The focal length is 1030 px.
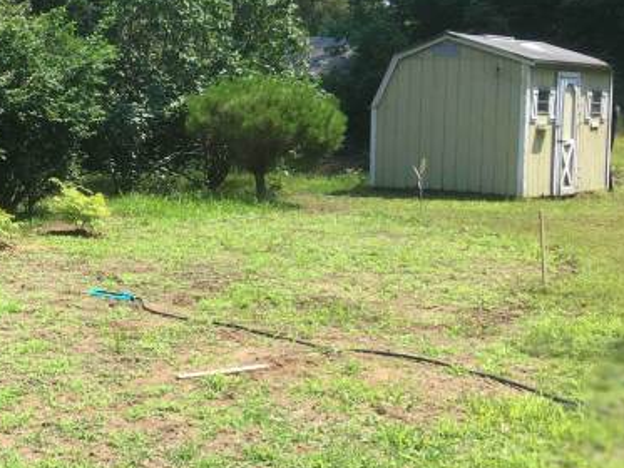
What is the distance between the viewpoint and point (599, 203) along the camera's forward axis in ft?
54.2

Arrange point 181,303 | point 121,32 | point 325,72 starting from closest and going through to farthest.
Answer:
point 181,303
point 121,32
point 325,72

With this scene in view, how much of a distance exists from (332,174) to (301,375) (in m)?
15.1

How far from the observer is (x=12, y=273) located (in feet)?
28.8

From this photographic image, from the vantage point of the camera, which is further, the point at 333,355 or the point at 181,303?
the point at 181,303

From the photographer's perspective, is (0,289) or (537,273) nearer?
(0,289)

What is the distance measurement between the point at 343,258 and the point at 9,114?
419 centimetres

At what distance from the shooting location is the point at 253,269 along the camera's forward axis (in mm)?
9189

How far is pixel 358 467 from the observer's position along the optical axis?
4.43 metres

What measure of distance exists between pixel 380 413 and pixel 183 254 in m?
5.10

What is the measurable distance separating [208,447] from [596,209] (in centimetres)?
1199

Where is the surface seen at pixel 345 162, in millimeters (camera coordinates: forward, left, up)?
(22293, -723, 1536)

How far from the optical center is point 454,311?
25.4 feet

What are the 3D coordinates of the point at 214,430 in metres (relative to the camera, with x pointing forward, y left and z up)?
(4.87, 0.46, -0.92)

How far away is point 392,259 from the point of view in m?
10.0

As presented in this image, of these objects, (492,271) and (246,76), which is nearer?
(492,271)

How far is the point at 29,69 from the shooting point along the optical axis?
1149 centimetres

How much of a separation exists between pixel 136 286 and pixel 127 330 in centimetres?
161

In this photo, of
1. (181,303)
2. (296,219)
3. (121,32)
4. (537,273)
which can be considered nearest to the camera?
(181,303)

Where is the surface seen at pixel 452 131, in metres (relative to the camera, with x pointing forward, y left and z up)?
(17.18, -2.34, 1.71)

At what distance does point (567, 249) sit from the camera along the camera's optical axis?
37.0ft

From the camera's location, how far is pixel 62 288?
816cm

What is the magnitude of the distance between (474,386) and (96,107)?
25.7ft
